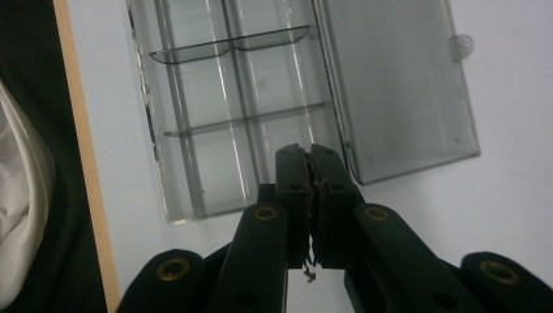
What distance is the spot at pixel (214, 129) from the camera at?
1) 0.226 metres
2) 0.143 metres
1)
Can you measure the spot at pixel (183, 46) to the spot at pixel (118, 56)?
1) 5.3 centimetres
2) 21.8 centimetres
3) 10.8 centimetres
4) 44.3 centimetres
1)
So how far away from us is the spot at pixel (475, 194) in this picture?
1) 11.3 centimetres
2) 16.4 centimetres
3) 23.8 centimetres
3)
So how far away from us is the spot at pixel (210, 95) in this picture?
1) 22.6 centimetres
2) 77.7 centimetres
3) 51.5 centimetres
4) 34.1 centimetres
1)
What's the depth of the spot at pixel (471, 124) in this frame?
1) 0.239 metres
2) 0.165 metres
1)
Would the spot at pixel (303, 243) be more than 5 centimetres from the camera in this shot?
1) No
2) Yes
2)
